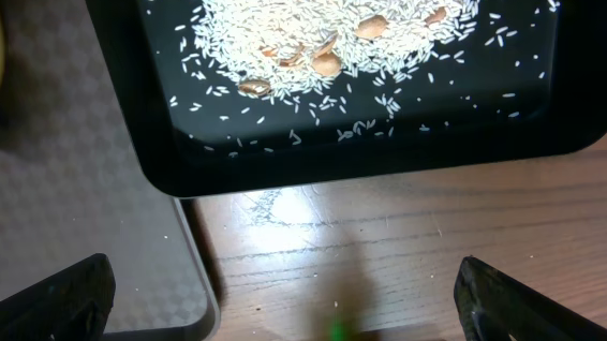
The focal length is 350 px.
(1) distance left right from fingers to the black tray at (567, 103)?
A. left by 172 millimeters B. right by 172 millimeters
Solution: B
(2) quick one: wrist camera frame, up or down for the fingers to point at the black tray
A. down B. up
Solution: B
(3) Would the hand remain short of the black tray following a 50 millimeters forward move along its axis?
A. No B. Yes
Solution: B
